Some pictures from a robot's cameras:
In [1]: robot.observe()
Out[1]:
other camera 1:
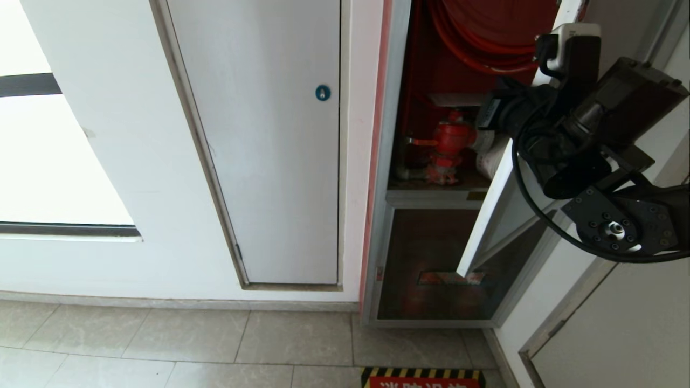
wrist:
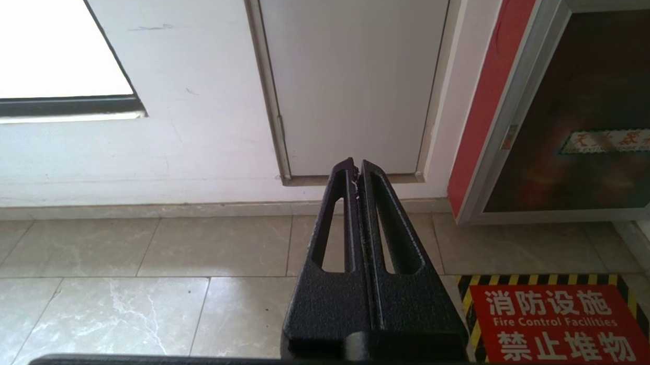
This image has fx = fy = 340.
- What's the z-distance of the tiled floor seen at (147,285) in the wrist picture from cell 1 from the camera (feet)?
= 4.2
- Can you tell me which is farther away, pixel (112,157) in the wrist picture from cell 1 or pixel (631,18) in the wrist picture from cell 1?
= pixel (112,157) in the wrist picture from cell 1
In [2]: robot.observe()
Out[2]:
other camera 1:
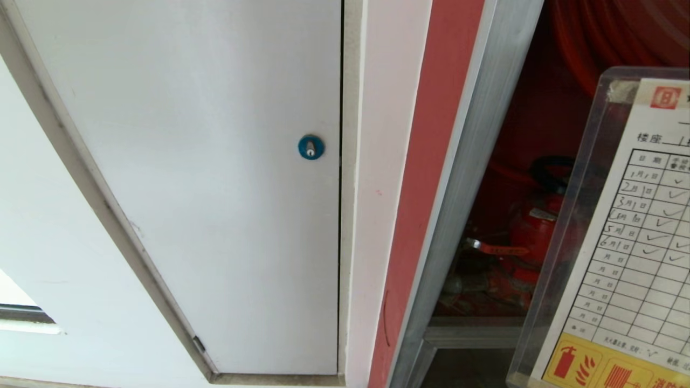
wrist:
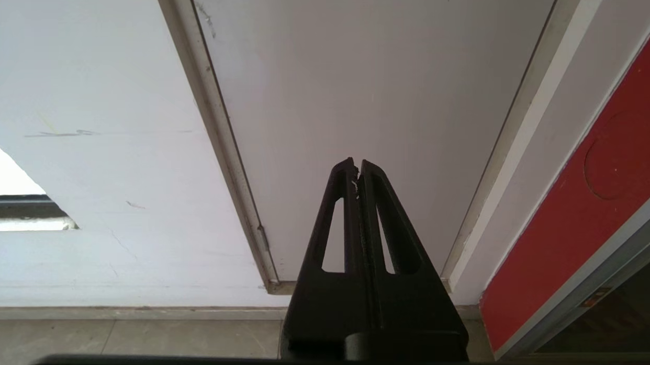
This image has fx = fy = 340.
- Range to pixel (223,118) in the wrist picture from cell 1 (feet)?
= 3.7
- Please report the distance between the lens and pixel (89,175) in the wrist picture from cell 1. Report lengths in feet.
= 4.4
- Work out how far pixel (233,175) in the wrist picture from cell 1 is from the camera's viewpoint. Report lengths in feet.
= 4.4
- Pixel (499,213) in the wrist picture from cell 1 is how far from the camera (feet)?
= 3.9
